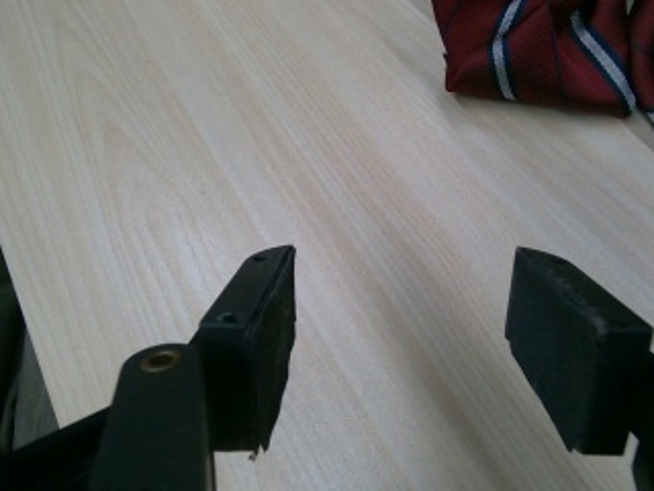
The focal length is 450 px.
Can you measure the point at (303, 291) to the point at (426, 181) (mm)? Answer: Going straight from the point at (303, 291) to the point at (426, 181) covers 63 mm.
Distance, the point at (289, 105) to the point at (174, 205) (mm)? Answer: The estimated distance from the point at (174, 205) to the point at (289, 105) is 65 mm.
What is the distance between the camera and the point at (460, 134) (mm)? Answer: The point at (460, 134) appears at a camera distance of 169 mm.
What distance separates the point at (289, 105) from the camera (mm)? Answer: The camera depth at the point at (289, 105) is 194 mm.
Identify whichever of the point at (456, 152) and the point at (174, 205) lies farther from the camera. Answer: From the camera's viewpoint, the farther of the point at (456, 152) and the point at (174, 205) is the point at (174, 205).
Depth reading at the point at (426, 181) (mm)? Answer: The point at (426, 181) is at a depth of 168 mm.
